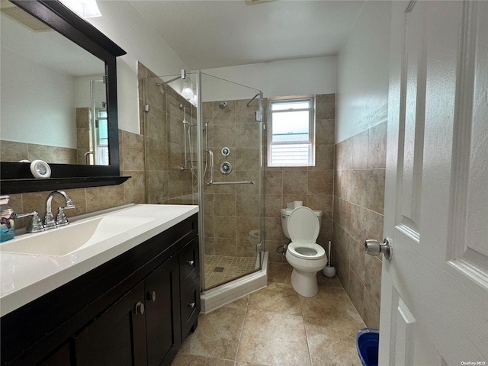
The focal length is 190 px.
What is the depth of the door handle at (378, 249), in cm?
62.5
